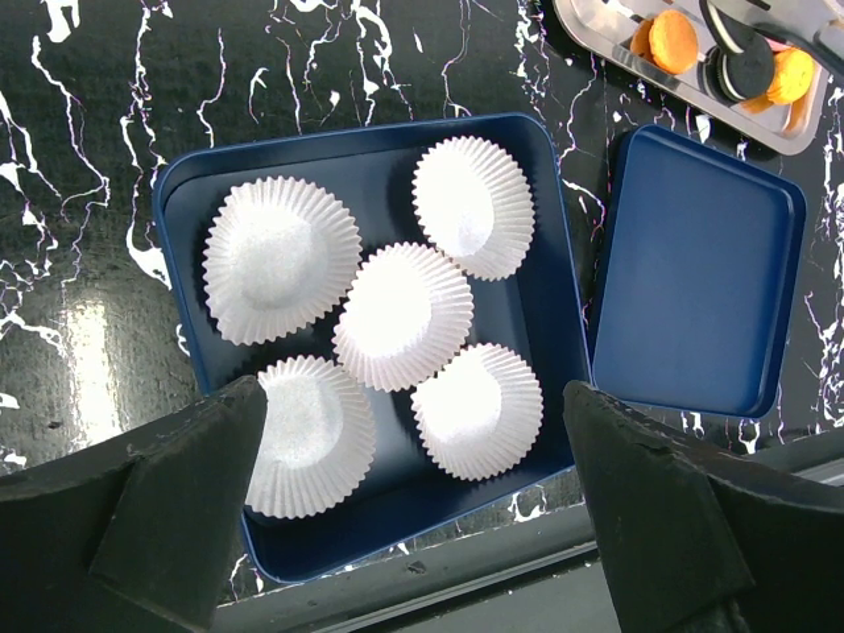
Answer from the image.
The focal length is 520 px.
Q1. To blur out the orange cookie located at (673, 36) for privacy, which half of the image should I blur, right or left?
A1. Right

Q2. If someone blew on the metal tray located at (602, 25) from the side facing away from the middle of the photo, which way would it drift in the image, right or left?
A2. Left

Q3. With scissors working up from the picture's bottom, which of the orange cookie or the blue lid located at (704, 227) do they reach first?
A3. The blue lid

